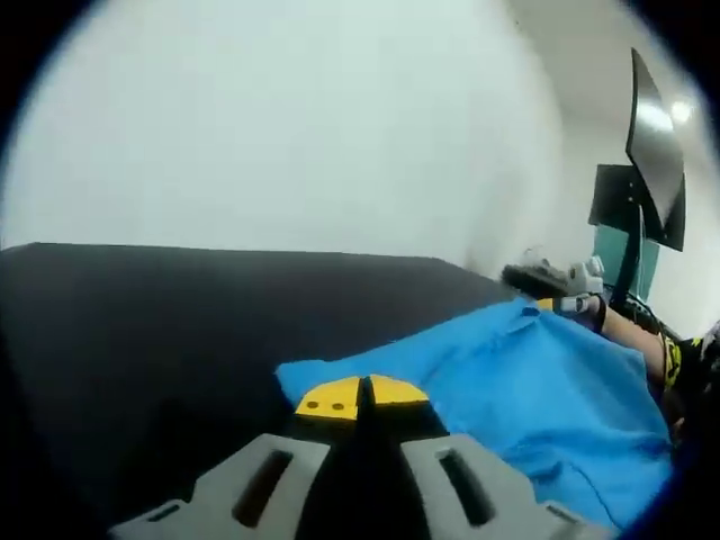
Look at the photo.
<question>How far is the spot at (x=448, y=312) from me, looking through this camera?
[A] 30.8 centimetres
[B] 14.2 centimetres</question>
<answer>[A]</answer>
<question>Who is nearer to the camera, the spot at (x=263, y=343) or the spot at (x=489, y=288)?
[A] the spot at (x=263, y=343)
[B] the spot at (x=489, y=288)</question>
<answer>[A]</answer>
<question>What's the camera's distance to the spot at (x=465, y=180)?
[A] 68.2 centimetres
[B] 148.5 centimetres</question>
<answer>[A]</answer>
<question>Camera distance of the spot at (x=340, y=177)?
[A] 24.8 centimetres
[B] 79.7 centimetres
[C] 44.5 centimetres
[D] 13.8 centimetres</question>
<answer>[C]</answer>
